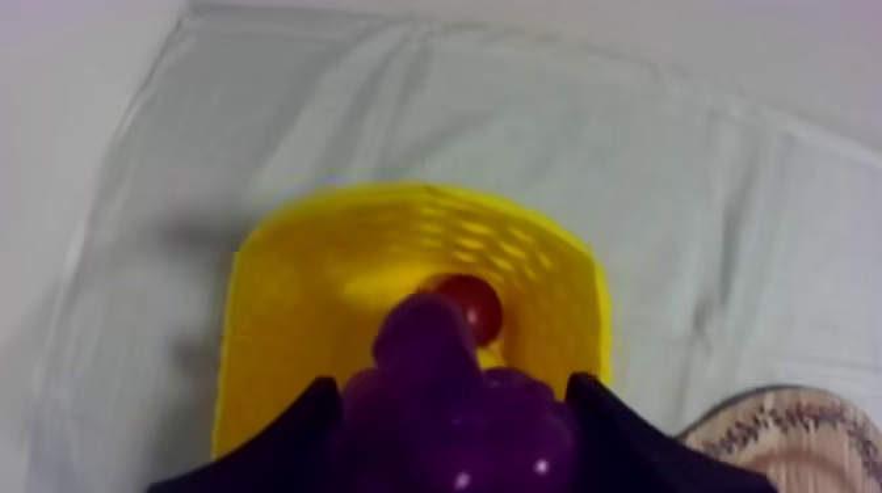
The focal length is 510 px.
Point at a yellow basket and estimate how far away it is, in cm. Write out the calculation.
Position in the image: (294, 261)
Edges: (224, 331), (601, 266)
Apparent span = sqrt((601 - 224)**2 + (331 - 266)**2) = 383 px
Actual span ~ 19.5 cm
Depth = focal length * actual span / apparent span = 510 * 19.5 / 383 = 26.0 cm
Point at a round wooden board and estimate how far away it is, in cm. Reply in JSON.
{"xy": [788, 439], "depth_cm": 32.7}
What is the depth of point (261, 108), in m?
0.405
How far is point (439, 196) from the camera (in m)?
0.279
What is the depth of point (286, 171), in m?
0.388
